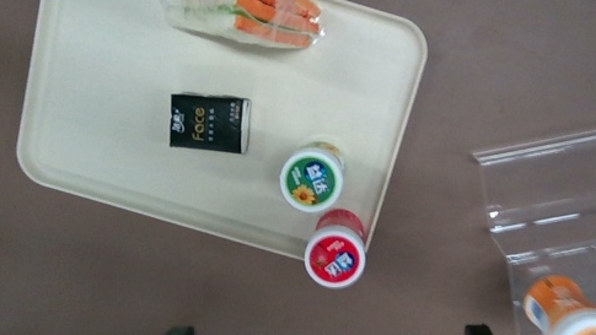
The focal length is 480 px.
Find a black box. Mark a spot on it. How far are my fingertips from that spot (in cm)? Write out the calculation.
Where the fingertips would meet: at (334, 331), depth ~ 15.5 cm
Black box: at (210, 122), depth ~ 45.9 cm
Forward = object depth - fingertip depth = 45.9 - 15.5 = 30.4 cm
Right of the fingertips ~ -13.9 cm
Down from the fingertips ~ -9.9 cm
Straight-line distance = sqrt(forward**2 + right**2 + down**2) = sqrt(30.4**2 + (-13.9)**2 + (-9.9)**2) = 34.9 cm
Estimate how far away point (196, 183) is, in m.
0.50
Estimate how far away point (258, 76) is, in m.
0.48
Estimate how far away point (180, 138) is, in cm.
46.3
